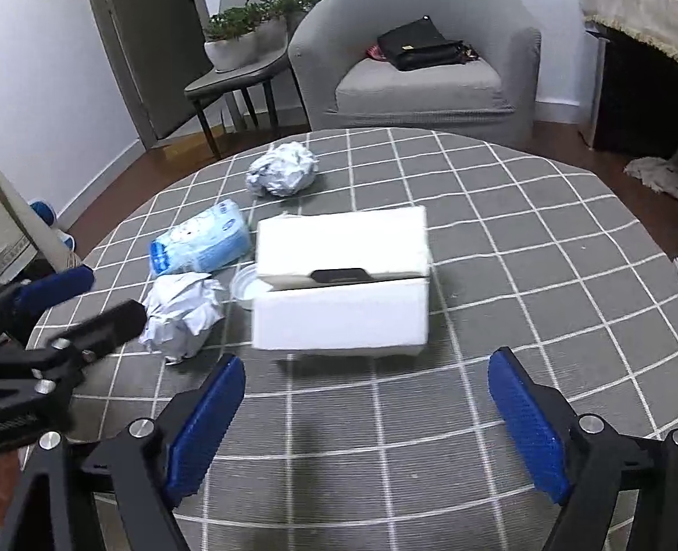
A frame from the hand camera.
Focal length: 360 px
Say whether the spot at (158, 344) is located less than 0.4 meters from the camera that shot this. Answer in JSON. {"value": true}
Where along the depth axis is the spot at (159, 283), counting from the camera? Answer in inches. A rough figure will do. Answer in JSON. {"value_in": 7}
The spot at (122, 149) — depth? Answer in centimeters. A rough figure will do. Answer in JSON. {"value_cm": 195}
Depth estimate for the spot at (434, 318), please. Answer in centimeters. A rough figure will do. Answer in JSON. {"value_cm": 18}
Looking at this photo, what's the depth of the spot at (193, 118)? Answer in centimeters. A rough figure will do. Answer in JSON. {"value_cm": 236}
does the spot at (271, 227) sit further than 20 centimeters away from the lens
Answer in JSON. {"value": false}
